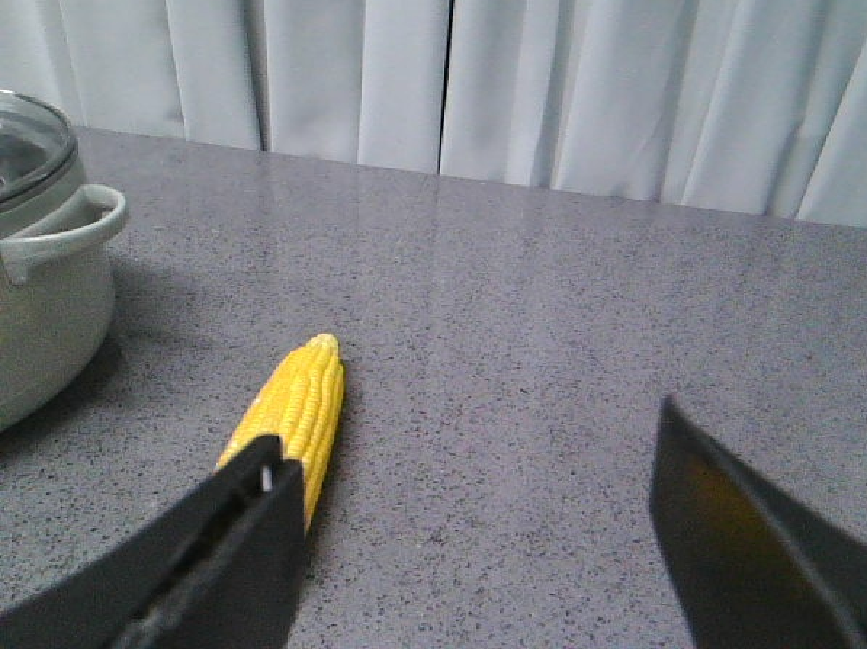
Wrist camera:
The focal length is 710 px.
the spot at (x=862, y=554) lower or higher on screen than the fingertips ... Lower.
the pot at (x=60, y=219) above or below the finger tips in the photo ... Above.
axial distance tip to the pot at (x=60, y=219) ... 10.4 in.
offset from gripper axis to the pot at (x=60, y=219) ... 8.4 in left, 1.2 in down.
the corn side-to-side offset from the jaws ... 3.5 in left.
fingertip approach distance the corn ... 9.1 in.
